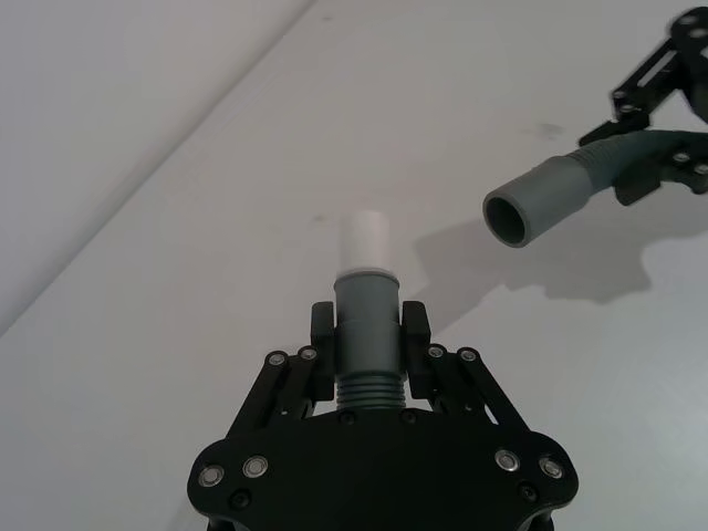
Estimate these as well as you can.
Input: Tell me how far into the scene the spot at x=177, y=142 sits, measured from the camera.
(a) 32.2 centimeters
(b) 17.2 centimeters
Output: a
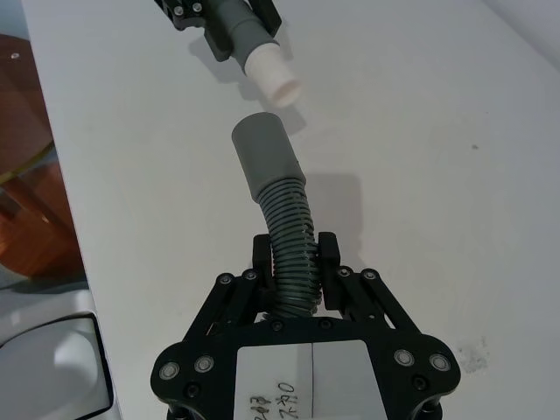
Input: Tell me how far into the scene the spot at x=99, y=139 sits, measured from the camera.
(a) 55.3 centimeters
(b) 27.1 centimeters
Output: b
